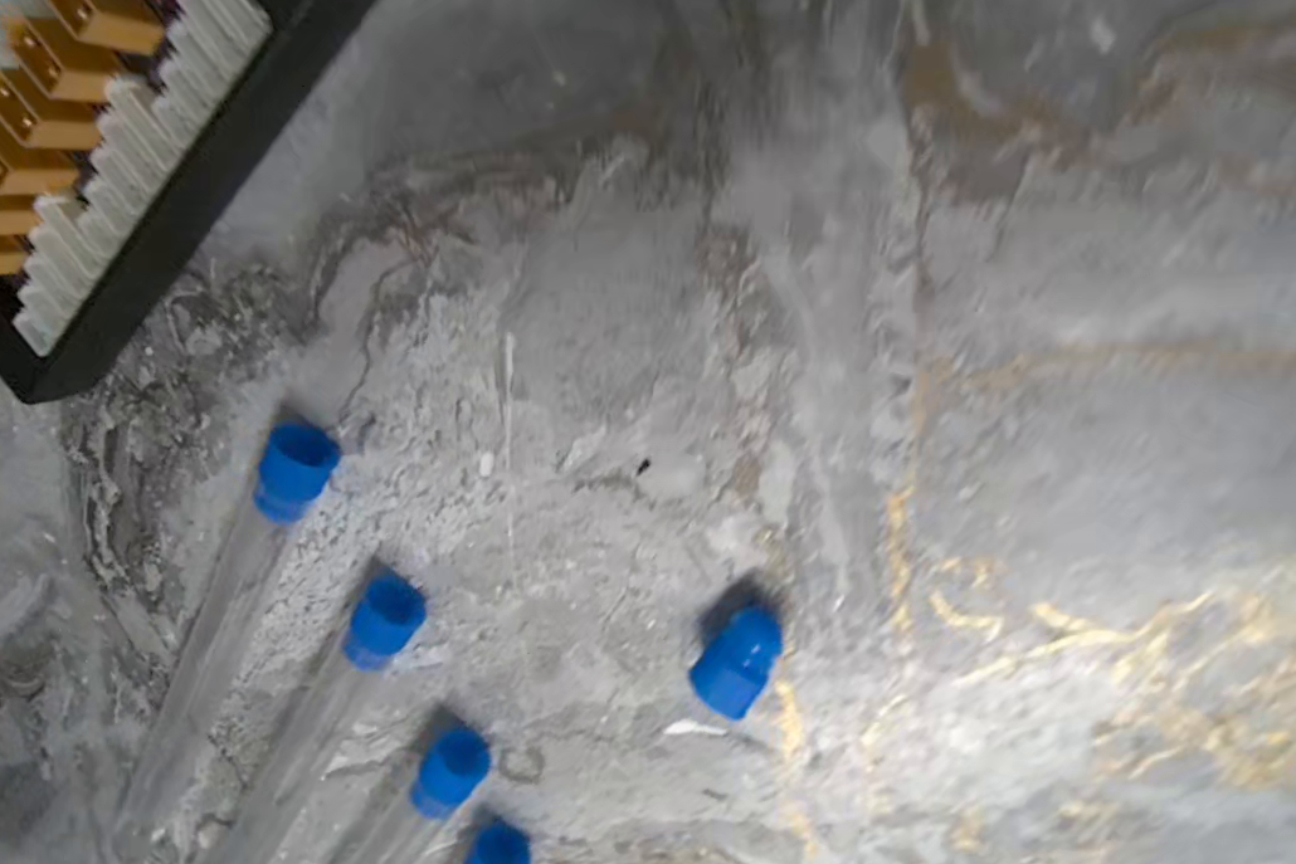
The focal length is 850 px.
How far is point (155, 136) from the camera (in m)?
0.19
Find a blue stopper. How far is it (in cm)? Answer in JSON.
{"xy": [737, 663], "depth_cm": 18.7}
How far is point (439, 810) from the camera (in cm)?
22.1
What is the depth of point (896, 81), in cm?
15.9
